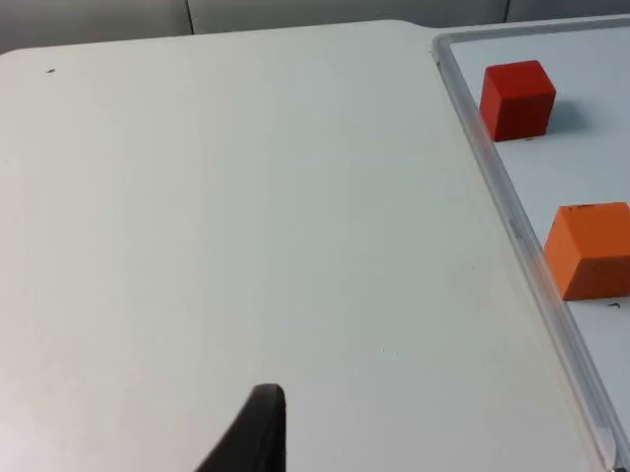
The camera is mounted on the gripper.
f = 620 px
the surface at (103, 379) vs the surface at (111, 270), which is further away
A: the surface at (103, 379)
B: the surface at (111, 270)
B
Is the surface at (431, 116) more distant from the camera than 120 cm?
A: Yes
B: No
B
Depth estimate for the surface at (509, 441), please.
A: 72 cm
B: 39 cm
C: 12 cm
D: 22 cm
B
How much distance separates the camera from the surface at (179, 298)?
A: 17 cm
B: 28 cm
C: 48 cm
C
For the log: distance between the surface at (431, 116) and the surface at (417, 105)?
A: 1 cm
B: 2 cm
B
